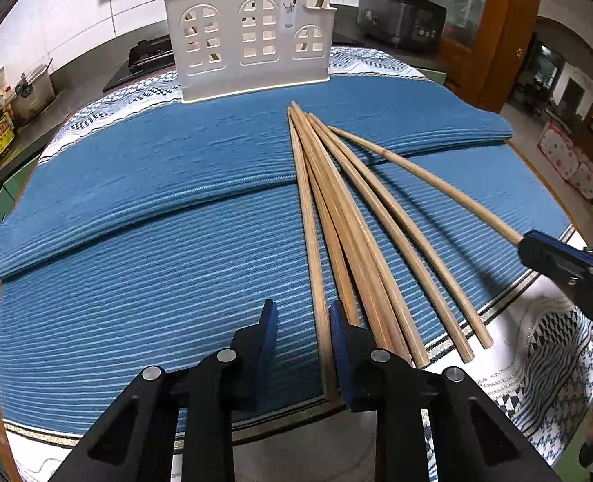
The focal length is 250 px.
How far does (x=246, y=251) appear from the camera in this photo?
14.9 cm

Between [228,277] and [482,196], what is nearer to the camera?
[228,277]

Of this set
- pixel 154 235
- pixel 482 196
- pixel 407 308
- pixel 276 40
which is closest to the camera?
pixel 407 308

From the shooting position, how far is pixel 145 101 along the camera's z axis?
10.47 inches

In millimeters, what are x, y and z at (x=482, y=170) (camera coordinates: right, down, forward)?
(200, -77, 210)

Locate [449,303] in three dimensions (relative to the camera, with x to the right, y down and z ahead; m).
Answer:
(0.094, 0.039, 0.132)

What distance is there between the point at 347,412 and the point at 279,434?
0.04m

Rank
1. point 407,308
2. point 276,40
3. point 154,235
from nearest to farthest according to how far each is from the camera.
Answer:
1. point 407,308
2. point 154,235
3. point 276,40

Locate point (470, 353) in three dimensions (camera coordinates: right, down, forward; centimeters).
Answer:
(10.1, 6.6, 11.0)

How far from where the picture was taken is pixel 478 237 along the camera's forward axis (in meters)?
0.16

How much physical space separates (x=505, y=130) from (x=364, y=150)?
0.26 meters

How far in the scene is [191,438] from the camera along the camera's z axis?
1.76 inches

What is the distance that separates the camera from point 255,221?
0.16 m

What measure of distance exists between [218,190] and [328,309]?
107mm

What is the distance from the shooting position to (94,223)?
0.14m

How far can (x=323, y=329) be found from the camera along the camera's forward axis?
0.12 metres

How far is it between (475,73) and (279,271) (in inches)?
39.53

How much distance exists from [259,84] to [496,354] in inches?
13.60

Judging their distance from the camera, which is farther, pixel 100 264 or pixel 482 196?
pixel 482 196

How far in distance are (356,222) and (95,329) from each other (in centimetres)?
18.2

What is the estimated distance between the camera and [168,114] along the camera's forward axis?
236mm

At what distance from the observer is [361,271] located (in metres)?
0.14

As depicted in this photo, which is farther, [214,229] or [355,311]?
[214,229]
